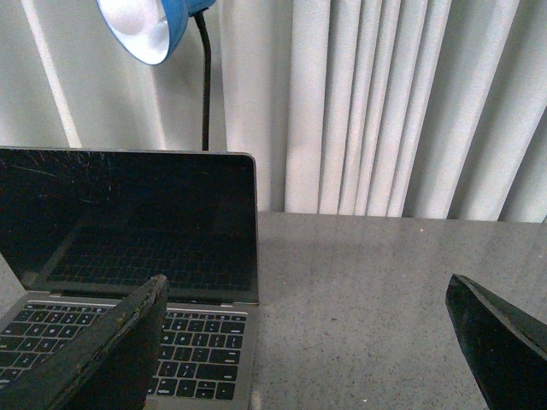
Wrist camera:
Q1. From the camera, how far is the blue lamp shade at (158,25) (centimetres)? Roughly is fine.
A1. Close to 36cm.

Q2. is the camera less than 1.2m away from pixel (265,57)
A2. yes

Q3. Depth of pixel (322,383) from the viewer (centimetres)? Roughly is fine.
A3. 34cm, roughly.

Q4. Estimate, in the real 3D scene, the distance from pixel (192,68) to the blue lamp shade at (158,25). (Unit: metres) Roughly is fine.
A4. I'd say 0.18m.

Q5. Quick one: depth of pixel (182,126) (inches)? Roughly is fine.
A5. I'd say 23in.

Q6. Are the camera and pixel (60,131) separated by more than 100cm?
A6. no

